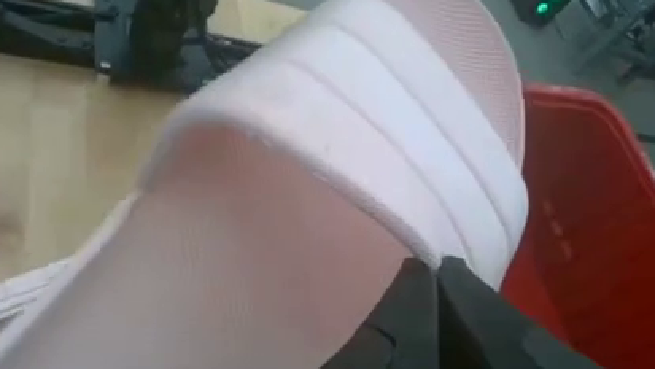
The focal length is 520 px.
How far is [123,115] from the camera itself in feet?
1.918

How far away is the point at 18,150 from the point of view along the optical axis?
1.685 ft

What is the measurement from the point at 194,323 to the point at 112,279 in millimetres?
25

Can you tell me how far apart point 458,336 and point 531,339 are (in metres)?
0.012

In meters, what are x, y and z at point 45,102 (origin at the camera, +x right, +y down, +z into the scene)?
(-0.282, -0.082, 0.554)

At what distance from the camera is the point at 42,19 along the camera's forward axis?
1.925 ft

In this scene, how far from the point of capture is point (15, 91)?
54.6cm

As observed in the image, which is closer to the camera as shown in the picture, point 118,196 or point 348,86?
point 348,86

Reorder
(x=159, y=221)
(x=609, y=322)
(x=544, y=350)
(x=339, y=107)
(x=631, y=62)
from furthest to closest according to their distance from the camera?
1. (x=631, y=62)
2. (x=609, y=322)
3. (x=159, y=221)
4. (x=339, y=107)
5. (x=544, y=350)

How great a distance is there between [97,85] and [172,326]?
0.513m

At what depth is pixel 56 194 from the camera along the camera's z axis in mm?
505

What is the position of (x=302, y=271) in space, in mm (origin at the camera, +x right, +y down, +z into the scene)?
(-7, 24, 146)

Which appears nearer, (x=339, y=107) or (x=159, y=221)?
(x=339, y=107)

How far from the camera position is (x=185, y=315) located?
0.483 ft

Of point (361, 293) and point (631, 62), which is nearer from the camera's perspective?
point (361, 293)

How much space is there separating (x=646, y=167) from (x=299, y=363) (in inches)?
22.06

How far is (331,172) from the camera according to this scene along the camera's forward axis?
11.5 centimetres

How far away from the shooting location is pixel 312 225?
145mm

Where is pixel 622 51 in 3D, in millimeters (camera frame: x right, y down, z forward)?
(1956, -884, 3264)

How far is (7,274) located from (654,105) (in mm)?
4140

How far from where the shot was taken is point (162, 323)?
0.479 feet

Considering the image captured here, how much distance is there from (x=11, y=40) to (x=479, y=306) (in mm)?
608

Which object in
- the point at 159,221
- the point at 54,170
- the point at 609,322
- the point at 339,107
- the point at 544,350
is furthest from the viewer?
the point at 609,322
